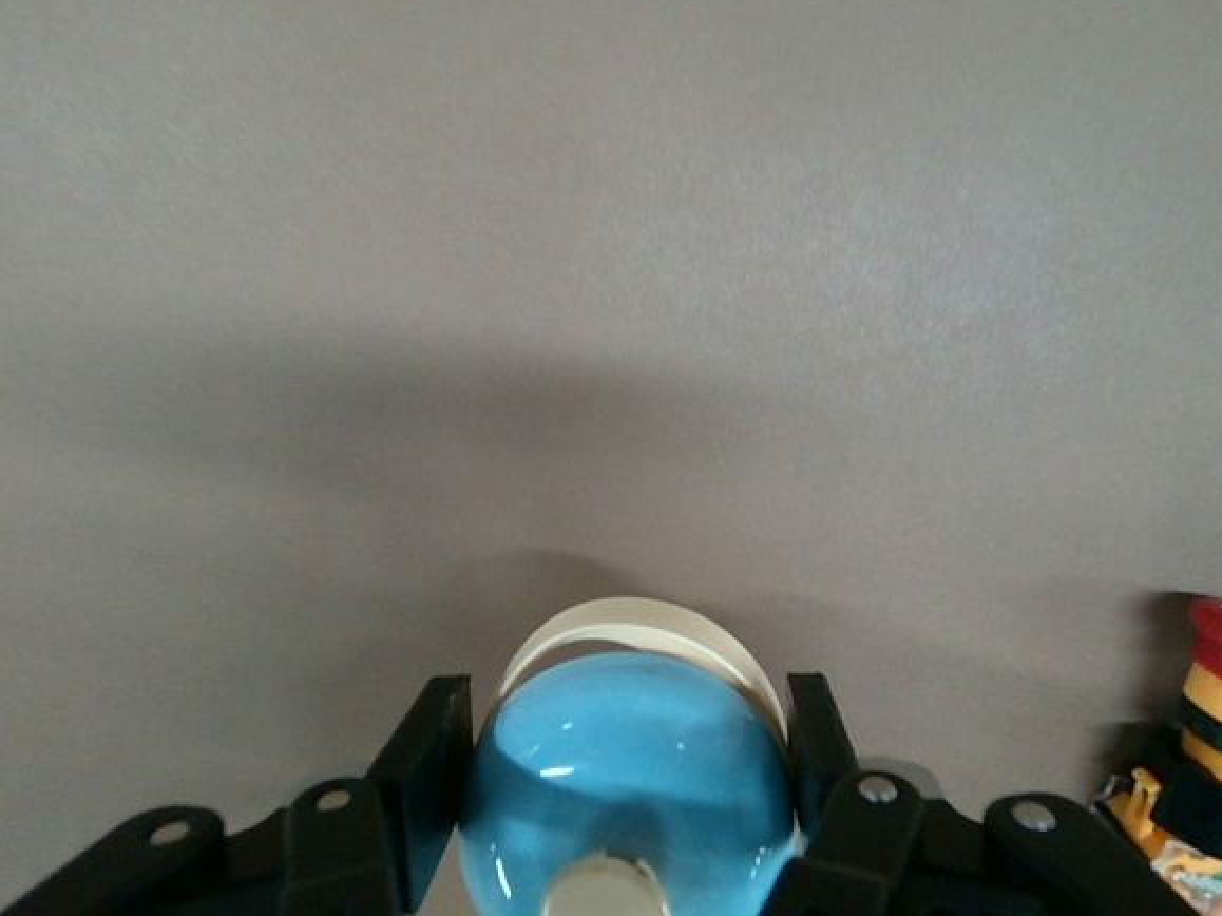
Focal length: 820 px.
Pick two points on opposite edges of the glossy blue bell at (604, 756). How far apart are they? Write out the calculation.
Physical size: about 5.1 cm
Edges: (475, 756), (788, 756)
Apparent size = 788 - 475 = 313 px
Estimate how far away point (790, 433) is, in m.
0.20
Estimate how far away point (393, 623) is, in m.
0.20
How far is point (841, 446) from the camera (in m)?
0.20
